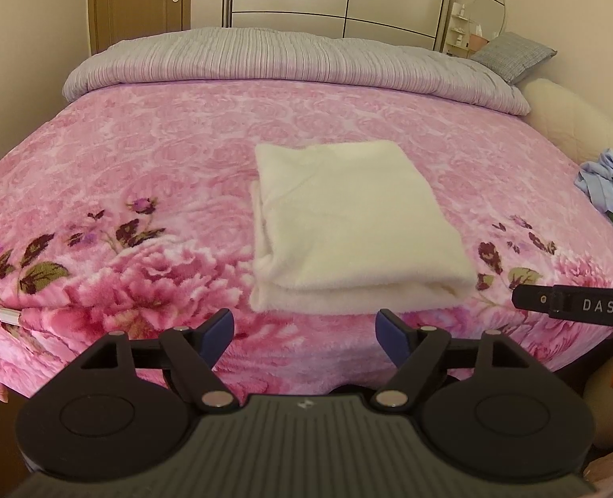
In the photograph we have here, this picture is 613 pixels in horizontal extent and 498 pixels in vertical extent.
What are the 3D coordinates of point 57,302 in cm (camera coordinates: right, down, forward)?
(-27.0, 6.0, 23.3)

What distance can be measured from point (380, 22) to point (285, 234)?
7.257 feet

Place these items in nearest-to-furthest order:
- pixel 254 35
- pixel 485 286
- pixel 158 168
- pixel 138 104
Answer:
pixel 485 286 < pixel 158 168 < pixel 138 104 < pixel 254 35

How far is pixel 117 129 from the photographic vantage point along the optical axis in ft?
1.863

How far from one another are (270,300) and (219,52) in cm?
96.0

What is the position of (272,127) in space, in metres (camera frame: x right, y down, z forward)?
(-0.075, -0.263, 0.603)

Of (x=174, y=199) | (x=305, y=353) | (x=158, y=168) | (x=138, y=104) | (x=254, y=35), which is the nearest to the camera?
(x=305, y=353)

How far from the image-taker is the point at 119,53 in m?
0.719

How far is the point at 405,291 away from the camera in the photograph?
273 millimetres

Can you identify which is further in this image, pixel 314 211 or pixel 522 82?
pixel 522 82

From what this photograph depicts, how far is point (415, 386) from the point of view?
0.215 ft

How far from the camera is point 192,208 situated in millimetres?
371

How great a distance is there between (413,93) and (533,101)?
0.691 m

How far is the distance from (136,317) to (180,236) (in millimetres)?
117

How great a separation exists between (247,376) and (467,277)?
234mm

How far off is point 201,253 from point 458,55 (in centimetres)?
223.2

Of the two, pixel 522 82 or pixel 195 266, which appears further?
pixel 522 82

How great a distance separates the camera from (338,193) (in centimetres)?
31.3

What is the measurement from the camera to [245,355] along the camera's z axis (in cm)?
25.3

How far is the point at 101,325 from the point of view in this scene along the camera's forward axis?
229mm

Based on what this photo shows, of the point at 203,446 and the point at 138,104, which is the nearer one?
the point at 203,446

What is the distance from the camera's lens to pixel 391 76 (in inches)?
36.31

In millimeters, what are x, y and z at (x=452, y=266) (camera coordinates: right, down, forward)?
(139, 18, 258)
